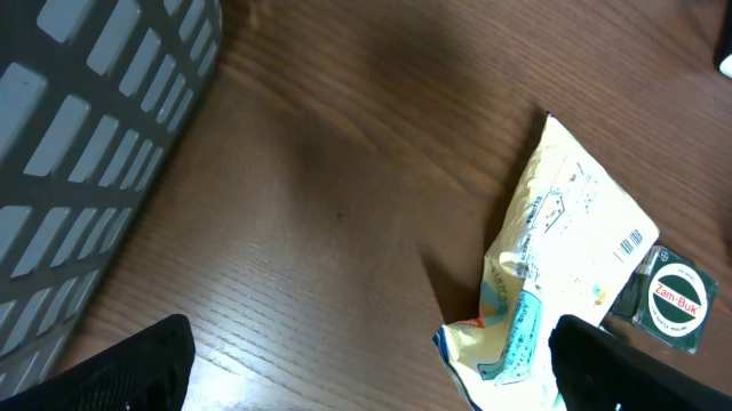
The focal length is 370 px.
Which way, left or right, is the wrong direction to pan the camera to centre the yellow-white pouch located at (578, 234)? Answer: Left.
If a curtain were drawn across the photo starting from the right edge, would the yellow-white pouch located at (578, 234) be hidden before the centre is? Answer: Yes.
